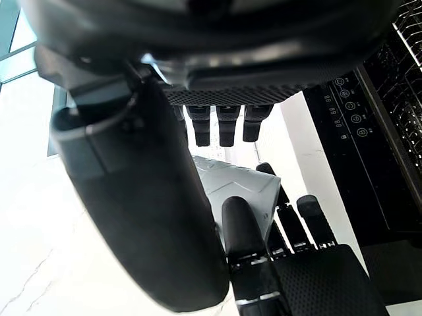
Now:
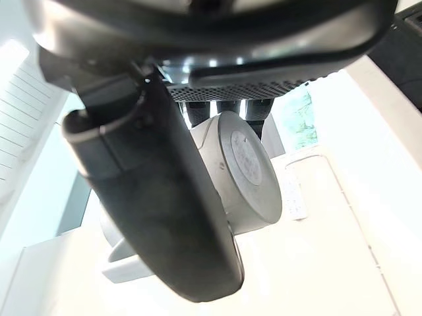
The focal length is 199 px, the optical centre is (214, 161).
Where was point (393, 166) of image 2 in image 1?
[278, 131]
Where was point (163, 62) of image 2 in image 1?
on the gripper
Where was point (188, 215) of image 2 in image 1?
on the gripper
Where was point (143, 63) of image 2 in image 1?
on the gripper
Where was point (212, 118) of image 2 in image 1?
moved
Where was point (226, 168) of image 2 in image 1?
moved
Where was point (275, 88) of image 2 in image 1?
on the gripper
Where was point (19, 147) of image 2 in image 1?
out of view
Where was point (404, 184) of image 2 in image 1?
[282, 146]
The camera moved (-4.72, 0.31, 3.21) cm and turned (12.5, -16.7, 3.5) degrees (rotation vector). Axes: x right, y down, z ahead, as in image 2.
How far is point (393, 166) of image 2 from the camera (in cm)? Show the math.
Same point in image 1: (278, 131)
Lens distortion: small
Without the rotation = (278, 131) rotated by (-12.5, 16.7, -3.5) degrees = (349, 167)
Shift in x = 349 - 393 = -44 px
Pixels from centre = 349 - 214 = 135 px
Depth = (focal length · move right - pixels from centre · move ahead) / shift = (199 · (-4.72) - 135 · 3.21) / (-44) = (-939.28 - 433.35) / (-44) = -1372.63 / (-44) = 31.2 cm
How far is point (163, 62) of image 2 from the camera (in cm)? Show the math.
Same point in image 1: it moves with the camera, so can't triangulate
Depth by eye ≈ 4.7 cm
